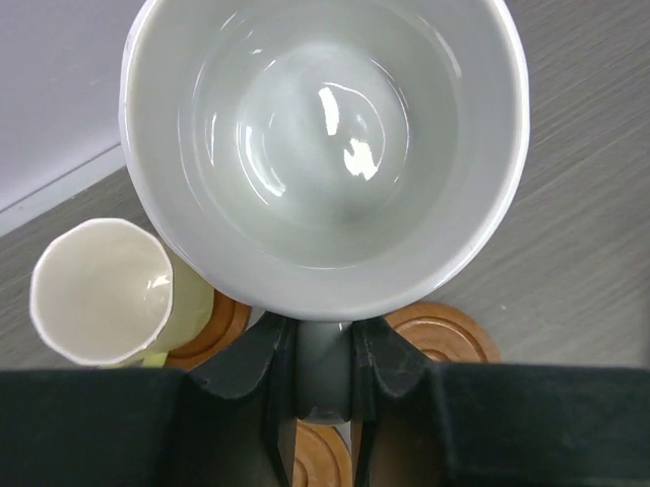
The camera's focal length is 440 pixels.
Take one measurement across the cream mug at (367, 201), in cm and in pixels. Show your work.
Real span ≈ 7.8 cm
Endpoints: (141, 201), (510, 201)
Span in the image = 510 - 141 = 369 px
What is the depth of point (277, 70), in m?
0.117
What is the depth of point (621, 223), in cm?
35.1
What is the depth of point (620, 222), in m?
0.352
